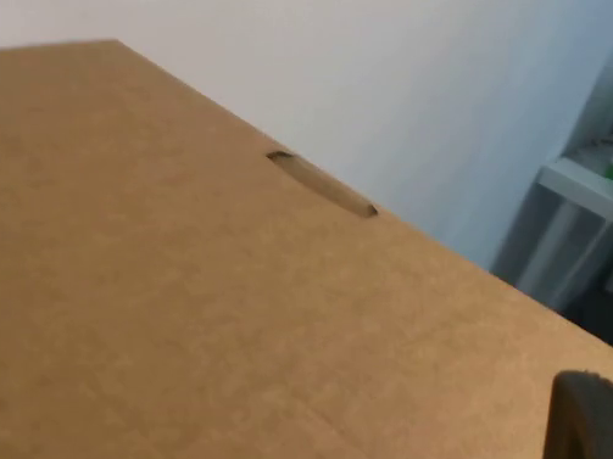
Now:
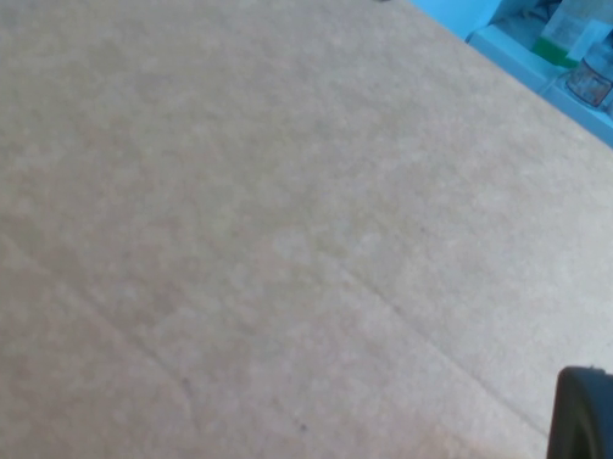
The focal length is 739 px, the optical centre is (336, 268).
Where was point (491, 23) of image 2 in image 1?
[562, 156]
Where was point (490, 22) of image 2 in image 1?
[561, 154]
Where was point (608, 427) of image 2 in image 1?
on the gripper
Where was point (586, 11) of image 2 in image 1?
out of view
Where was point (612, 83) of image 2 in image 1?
out of view
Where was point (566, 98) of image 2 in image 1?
out of view
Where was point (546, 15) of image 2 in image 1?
out of view
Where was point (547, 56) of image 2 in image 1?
out of view
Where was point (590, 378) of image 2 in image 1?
on the gripper
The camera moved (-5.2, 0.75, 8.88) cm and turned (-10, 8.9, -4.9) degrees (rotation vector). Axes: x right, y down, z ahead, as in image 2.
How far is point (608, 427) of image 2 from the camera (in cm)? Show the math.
Match in image 1: it moves with the camera, so can't triangulate
Depth by eye ≈ 9.6 cm
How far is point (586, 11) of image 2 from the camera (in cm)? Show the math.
Match in image 1: out of view, so can't triangulate
Depth by eye ≈ 150.3 cm
